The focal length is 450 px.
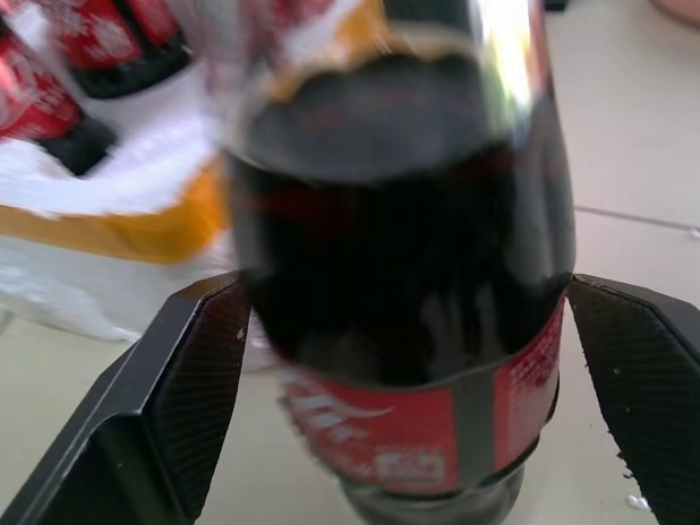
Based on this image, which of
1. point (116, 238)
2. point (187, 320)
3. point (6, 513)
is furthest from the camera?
point (116, 238)

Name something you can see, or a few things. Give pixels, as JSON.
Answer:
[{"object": "bottle", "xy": [404, 273]}]

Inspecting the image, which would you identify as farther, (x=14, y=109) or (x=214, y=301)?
(x=14, y=109)

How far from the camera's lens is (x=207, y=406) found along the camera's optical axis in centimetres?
7.0

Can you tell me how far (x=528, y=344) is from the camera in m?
0.073

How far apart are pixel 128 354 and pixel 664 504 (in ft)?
0.268

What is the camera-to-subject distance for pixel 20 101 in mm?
150

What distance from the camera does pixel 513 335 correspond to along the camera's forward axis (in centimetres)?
7.0

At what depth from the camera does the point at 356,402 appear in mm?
68

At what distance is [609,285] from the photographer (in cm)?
8.2

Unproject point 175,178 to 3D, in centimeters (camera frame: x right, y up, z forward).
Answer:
(-4.3, 2.1, 10.9)

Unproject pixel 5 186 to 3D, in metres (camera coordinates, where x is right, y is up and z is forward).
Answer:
(-0.102, 0.023, 0.128)

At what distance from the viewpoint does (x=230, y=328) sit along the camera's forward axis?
80 millimetres

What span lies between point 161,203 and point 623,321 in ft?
0.323

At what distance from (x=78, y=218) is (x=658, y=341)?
0.412ft

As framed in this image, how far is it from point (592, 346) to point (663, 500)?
26mm

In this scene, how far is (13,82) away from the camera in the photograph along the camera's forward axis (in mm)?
147
